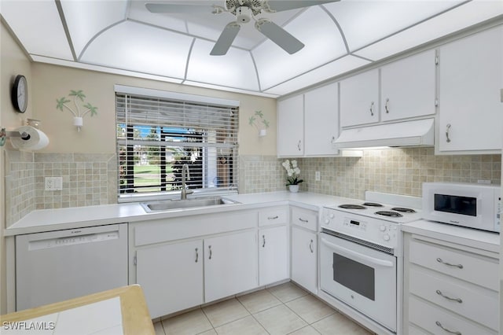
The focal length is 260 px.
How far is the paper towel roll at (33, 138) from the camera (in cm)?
164.1
